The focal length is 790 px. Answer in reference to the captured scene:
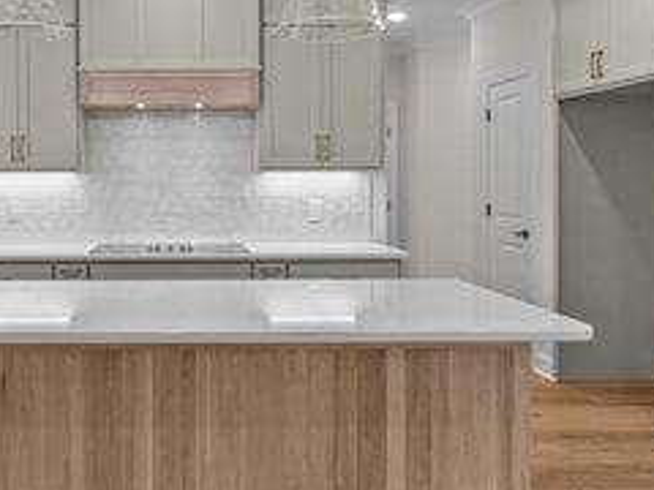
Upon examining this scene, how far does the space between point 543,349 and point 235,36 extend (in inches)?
115

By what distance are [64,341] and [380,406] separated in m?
0.97

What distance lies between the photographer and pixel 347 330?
2156 mm

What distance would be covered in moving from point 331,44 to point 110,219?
1.70 meters

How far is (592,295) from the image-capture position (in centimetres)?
535

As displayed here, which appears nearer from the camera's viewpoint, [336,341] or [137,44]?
[336,341]

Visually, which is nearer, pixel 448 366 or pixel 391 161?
pixel 448 366

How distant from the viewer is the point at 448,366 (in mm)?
2497

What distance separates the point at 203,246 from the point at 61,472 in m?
2.44

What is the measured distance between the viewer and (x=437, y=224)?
8.24m

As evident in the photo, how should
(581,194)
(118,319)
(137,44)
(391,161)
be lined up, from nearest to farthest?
1. (118,319)
2. (137,44)
3. (581,194)
4. (391,161)

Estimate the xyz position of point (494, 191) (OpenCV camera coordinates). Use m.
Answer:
(1.18, -0.41, 6.16)

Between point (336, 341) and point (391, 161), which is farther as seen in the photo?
point (391, 161)

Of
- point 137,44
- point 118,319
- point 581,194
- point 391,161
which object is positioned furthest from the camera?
point 391,161

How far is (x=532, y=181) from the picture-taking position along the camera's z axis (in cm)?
557

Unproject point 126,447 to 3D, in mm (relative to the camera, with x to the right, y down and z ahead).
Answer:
(-610, 606, 2329)

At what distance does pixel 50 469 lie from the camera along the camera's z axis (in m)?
2.29

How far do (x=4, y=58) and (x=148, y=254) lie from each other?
1.43 meters

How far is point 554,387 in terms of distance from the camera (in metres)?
5.27

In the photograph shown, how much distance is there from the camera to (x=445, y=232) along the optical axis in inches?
325

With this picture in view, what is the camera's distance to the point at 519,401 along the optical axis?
8.34 feet

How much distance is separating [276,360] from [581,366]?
3490mm

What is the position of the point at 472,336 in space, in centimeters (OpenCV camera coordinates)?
(36, 23, 222)
